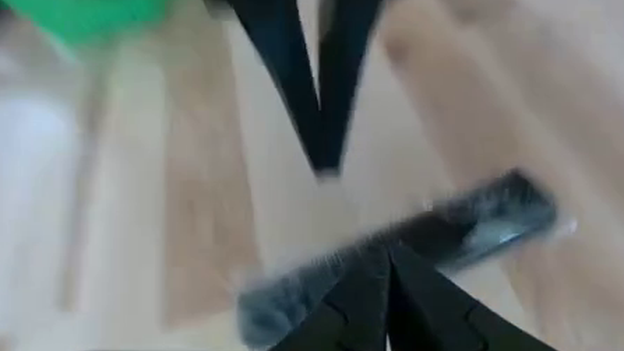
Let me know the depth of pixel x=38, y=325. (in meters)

0.210 m

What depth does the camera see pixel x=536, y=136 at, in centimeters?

18.6 cm

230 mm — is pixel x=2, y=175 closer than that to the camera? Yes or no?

No

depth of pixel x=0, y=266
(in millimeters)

243 mm

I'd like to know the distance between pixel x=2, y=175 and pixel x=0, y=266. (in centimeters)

8.0 cm

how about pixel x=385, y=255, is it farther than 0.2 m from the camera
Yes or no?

No

